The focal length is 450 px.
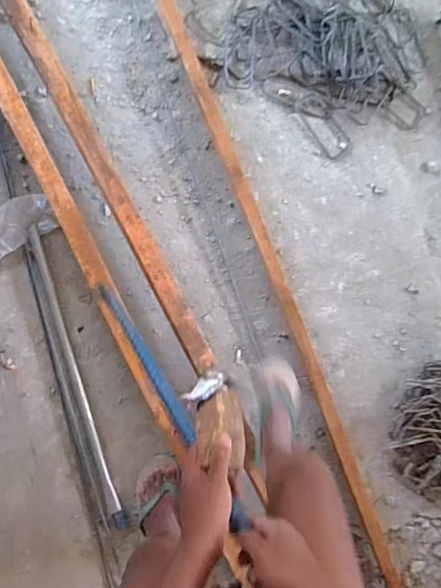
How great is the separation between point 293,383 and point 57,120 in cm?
95.0

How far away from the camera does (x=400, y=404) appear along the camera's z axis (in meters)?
1.336

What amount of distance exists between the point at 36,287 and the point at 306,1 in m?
1.135

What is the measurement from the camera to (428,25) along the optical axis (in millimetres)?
1358

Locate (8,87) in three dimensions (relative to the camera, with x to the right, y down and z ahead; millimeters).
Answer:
(-538, -525, 1136)

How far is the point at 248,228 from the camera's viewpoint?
4.234ft

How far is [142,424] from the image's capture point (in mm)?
1254

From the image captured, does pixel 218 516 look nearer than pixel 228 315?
Yes

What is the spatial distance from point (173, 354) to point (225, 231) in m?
0.375

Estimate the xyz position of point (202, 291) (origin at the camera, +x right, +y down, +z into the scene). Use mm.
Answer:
(-50, -8, 1283)

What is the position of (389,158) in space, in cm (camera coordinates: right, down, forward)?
(51.5, -41.4, 136.3)

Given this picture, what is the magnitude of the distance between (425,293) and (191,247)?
0.721m

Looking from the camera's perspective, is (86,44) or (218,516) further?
(86,44)

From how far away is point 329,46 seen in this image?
1.297m

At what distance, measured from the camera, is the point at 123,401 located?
1.251 m

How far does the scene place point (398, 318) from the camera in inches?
53.70

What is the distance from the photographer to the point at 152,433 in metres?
1.254

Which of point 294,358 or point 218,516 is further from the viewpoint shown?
point 294,358

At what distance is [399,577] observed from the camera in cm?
135.9

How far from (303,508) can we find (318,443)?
74.0 centimetres

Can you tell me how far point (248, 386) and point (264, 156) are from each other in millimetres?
668
